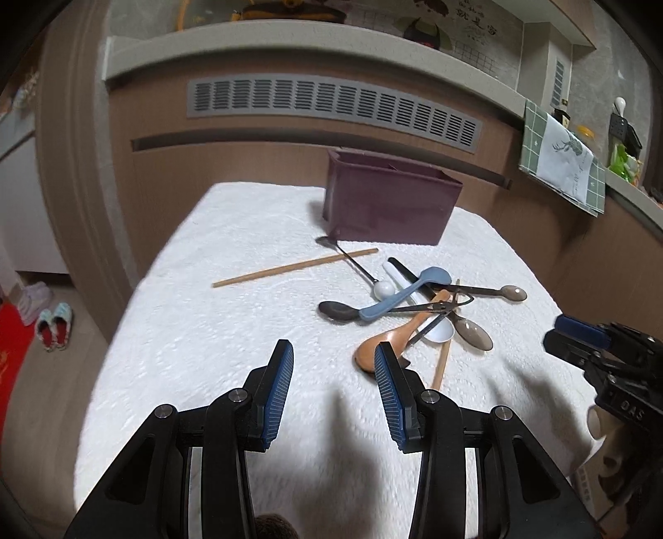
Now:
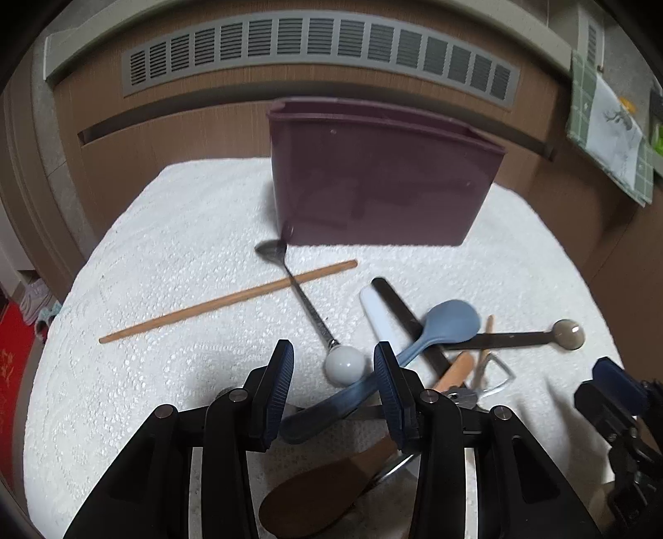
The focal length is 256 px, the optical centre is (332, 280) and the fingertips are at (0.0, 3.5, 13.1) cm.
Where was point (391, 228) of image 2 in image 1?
[394, 234]
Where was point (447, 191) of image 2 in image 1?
[427, 211]
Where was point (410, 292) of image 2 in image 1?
[409, 265]
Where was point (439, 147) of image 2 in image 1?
[423, 186]
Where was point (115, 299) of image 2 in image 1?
[217, 263]
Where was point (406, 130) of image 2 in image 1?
[407, 177]
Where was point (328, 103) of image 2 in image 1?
[360, 154]
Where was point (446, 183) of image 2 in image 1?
[426, 207]
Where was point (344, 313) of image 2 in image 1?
[375, 272]
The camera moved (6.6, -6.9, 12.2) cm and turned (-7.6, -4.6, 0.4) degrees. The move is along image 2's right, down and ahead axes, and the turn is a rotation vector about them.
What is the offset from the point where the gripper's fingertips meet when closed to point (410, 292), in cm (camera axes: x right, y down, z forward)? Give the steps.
Match in image 1: (409, 265)
Lens distortion: small
Without the rotation = (409, 265) rotated by (7.6, 4.6, -0.4) degrees = (433, 229)
Parallax in y = 229 - 292 = -63 px
Pixels from centre = 229 - 280 = -51 px
Depth = (focal length × move down - pixels from centre × move ahead) / parallax = (256 × (-6.9) - (-51) × 12.2) / (-63) = (-1766.4 - (-622.2)) / (-63) = -1144.2 / (-63) = 18.2 cm
Right of the camera ≈ 5.8 cm
Down from the camera ≈ 0.9 cm
Offset = (right, down, depth) - fingertips = (5.8, 0.9, 18.2) - (0.0, 3.5, 13.1) = (5.8, -2.6, 5.1) cm
Between the fingers? no
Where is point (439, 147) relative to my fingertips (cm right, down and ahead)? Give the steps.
Match in image 1: (423, 186)
Lens distortion: large, but it mostly cancels out here
Without the rotation = (423, 186) rotated by (7.6, 4.6, -0.4) degrees = (453, 140)
Parallax in x = 453 - 439 = 14 px
Pixels from centre = 453 - 332 = 121 px
Depth = (focal length × move right - pixels from centre × move ahead) / parallax = (256 × 6.6 - 121 × 12.2) / 14 = (1689.6 - 1476.2) / 14 = 213.4 / 14 = 15.2 cm
Right of the camera ≈ 7.5 cm
Down from the camera ≈ -9.4 cm
Offset = (right, down, depth) - fingertips = (7.5, -9.4, 15.2) - (0.0, 3.5, 13.1) = (7.5, -12.9, 2.1) cm
Between the fingers? no
